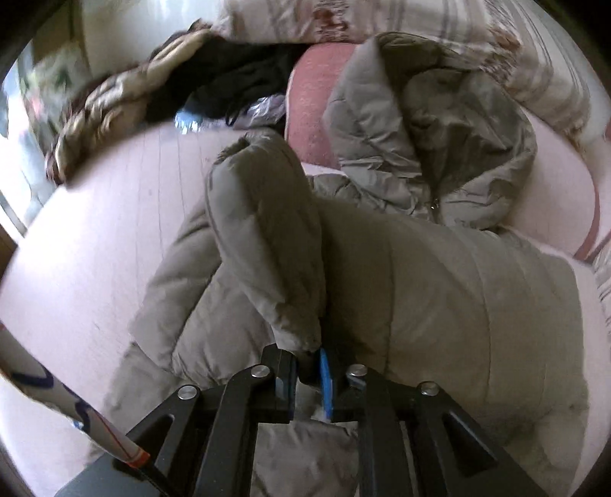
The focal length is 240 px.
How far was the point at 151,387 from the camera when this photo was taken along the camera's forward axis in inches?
4.72

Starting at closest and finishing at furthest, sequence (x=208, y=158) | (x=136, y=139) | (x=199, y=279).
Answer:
(x=199, y=279) → (x=208, y=158) → (x=136, y=139)

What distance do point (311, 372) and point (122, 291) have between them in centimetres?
24.1

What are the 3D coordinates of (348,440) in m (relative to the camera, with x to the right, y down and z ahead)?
(0.029, 0.125, 0.115)

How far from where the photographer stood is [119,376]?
124 mm

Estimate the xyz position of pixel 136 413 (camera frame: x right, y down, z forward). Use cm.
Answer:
(-12.2, 11.6, 10.4)

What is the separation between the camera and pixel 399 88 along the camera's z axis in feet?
0.720

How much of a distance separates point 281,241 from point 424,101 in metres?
0.284

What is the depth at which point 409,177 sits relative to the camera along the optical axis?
0.263 meters

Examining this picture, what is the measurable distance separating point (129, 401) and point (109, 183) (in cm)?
41.8

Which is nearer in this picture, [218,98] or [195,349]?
[195,349]

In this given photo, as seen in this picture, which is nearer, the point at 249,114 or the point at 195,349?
the point at 195,349

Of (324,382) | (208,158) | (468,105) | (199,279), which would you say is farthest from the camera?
(208,158)

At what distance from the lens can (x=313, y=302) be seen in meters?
0.102

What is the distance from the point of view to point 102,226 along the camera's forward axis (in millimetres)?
268

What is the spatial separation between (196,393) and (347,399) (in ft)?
0.166

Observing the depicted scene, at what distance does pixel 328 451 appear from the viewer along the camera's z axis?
0.110m

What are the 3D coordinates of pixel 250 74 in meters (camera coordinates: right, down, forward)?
(-0.114, -0.376, 0.395)

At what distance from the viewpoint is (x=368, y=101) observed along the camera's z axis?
0.225 m

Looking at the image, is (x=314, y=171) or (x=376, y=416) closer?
(x=376, y=416)

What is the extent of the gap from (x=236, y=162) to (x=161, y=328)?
0.129 m

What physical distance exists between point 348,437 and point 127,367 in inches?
6.90

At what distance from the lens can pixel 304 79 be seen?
1.169 ft
